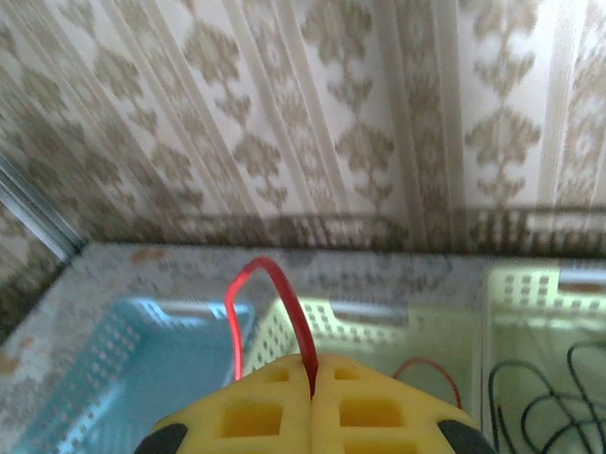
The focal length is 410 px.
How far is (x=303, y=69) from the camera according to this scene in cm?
41.0

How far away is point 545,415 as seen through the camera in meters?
0.35

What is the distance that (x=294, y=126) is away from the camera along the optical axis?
18.28 inches

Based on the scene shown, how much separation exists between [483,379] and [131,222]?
615mm

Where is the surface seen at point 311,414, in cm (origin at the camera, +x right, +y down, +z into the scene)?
(0.1, 3.1, 6.6)

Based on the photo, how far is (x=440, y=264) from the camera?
19.95 inches

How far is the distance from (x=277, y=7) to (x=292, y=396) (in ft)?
1.25

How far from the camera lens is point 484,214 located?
1.539ft

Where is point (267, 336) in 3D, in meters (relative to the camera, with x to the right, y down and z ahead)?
(-0.037, 0.114, 0.420)

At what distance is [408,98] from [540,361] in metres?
0.29

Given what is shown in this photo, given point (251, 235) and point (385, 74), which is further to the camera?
point (251, 235)

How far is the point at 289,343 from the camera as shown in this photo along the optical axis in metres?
0.46

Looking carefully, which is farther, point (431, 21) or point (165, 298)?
point (165, 298)

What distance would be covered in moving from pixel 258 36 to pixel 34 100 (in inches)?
14.77

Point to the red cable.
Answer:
(296, 320)

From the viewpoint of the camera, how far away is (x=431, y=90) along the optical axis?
0.38 m

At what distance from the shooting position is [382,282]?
51.3cm

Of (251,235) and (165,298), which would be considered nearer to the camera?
(165,298)
